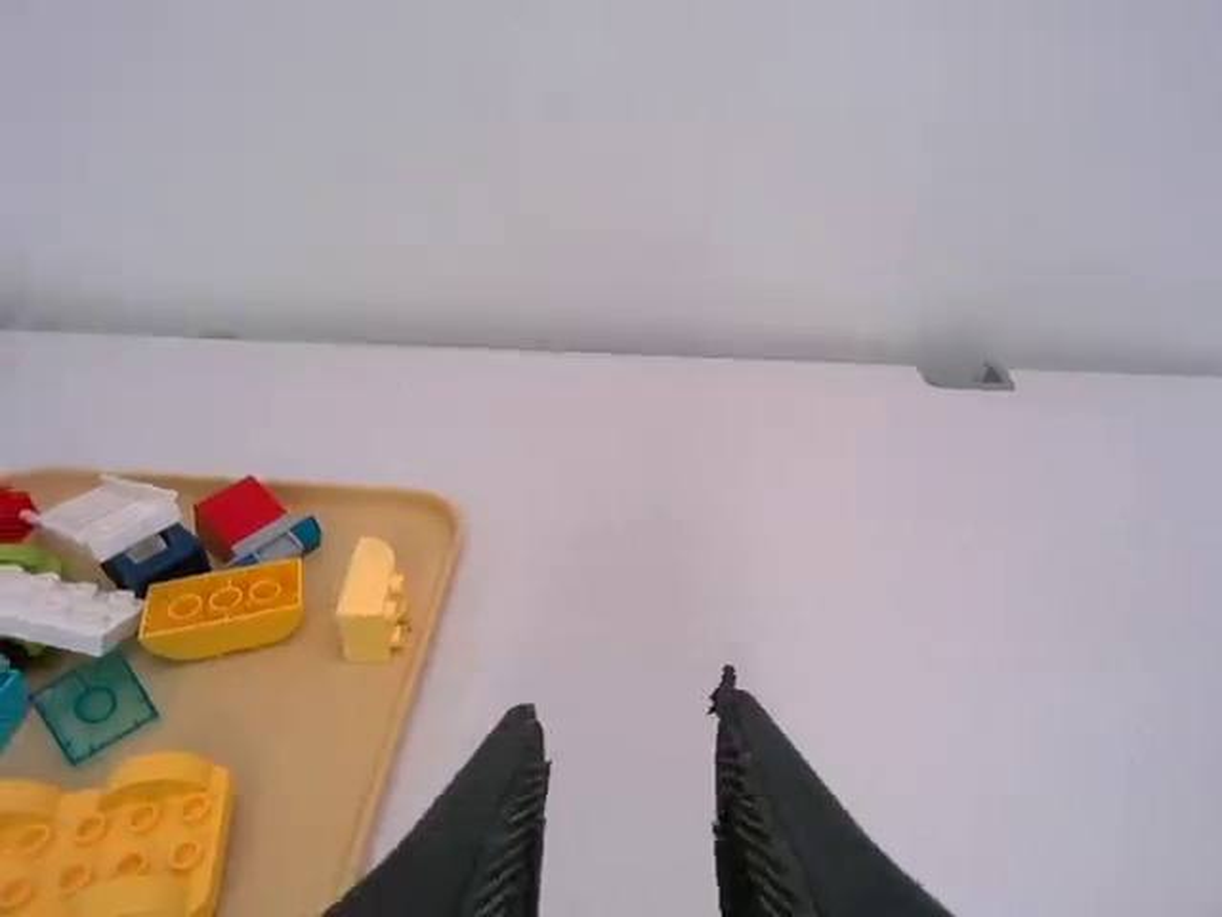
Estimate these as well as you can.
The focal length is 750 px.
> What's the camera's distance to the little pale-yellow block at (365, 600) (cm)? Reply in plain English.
Seen from the camera, the little pale-yellow block at (365, 600) lies at a depth of 31.7 cm.
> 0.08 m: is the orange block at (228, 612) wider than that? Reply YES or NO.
NO.
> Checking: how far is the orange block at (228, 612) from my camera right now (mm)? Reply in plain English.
Measured from the camera, the orange block at (228, 612) is 324 mm away.
